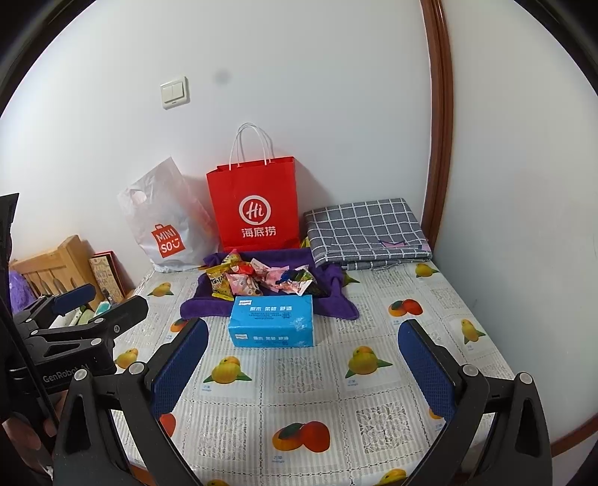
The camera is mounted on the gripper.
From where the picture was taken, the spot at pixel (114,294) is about 77.4 cm away.
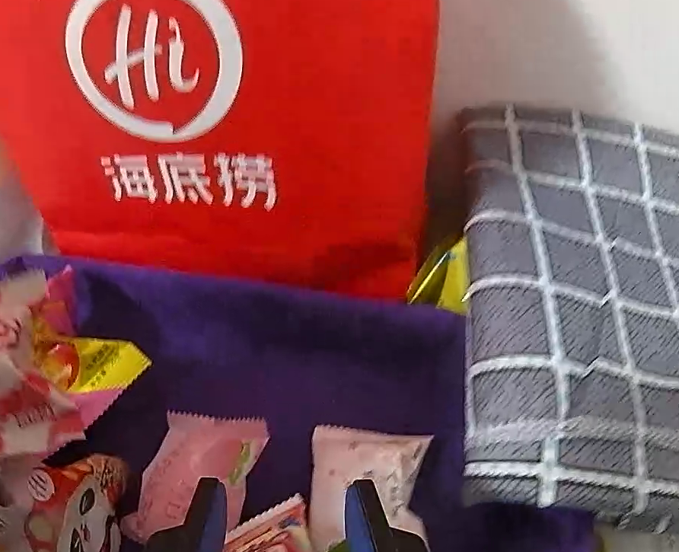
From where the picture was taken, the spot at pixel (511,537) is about 15.3 cm away.
